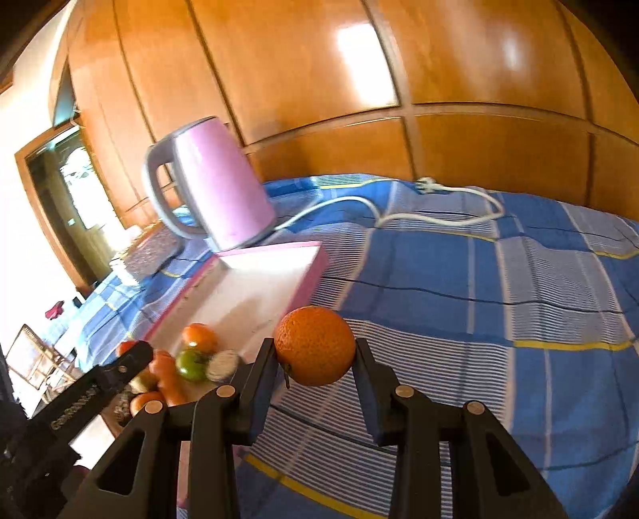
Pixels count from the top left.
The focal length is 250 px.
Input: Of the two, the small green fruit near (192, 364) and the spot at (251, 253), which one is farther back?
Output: The spot at (251, 253)
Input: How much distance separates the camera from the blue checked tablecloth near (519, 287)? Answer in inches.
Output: 7.3 inches
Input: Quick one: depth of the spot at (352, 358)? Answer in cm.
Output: 10.6 centimeters
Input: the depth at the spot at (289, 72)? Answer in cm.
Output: 35.8 centimeters
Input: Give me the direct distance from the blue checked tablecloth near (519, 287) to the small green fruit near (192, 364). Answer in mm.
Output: 330 millimeters
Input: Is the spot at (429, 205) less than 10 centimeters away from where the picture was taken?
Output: Nope
